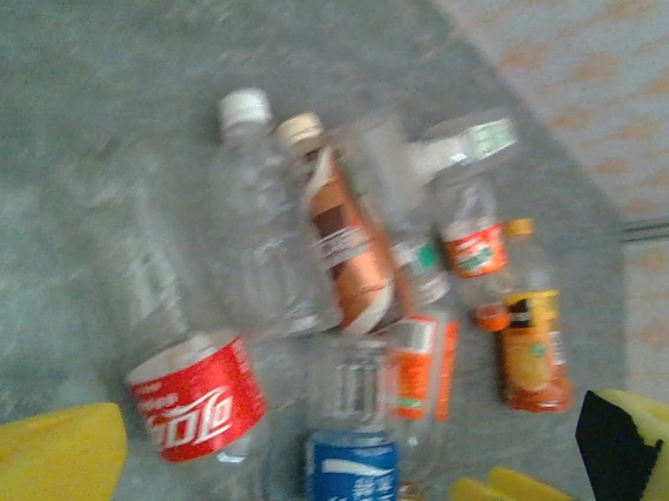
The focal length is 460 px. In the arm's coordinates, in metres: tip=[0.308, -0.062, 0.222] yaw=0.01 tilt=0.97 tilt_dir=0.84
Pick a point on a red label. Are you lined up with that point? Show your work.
Red label: at (199, 407)
Spot straight below the gripper: (75, 372)
Error right in the image: about 0.042 m
Error up in the image: about -0.016 m
Image right, in the arm's axes = (cos(yaw), sin(yaw)) = (cos(0.01), sin(0.01)) = (1.000, 0.010)
Image up, in the arm's axes = (-sin(yaw), cos(yaw)) = (-0.010, 1.000)
Move = error right * image right + error up * image up = 0.042 * (1.000, 0.010) + (-0.016) * (-0.010, 1.000) = (0.042, -0.016) m
Goal = tip + move = (0.308, -0.062) + (0.042, -0.016) = (0.350, -0.078) m
Distance to move = sqrt(0.042^2 + (-0.016)^2) = 0.045 m
Lined up (within 0.02 m)? 0.045 >= 0.02, so no
